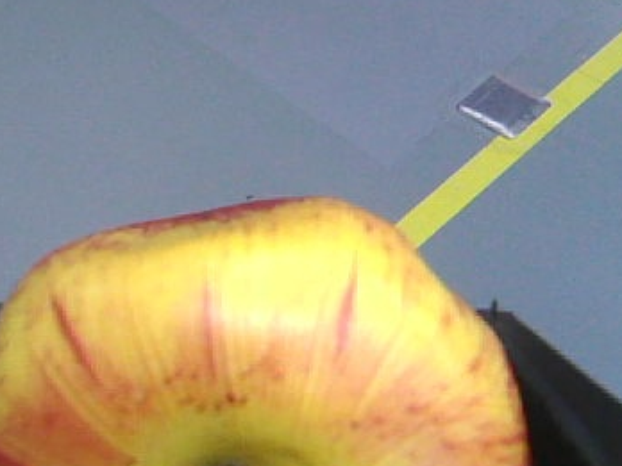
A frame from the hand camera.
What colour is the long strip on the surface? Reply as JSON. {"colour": "yellow"}
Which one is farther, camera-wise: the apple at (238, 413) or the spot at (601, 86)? spot at (601, 86)
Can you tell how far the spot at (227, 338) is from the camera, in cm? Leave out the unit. 9.1
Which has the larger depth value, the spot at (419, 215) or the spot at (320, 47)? spot at (320, 47)
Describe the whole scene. A yellow and red apple fills the lower part of the view, close to the camera, with a dark object beside it at the lower right. Behind it is a plain blue-grey surface crossed by a diagonal yellow strip. A small, shiny silver-grey square piece lies at the edge of the strip.
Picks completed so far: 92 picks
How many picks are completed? 92 picks
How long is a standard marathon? About 42.2 kilometres
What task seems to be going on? The gripper seems to be picking up or holding a piece of fruit.
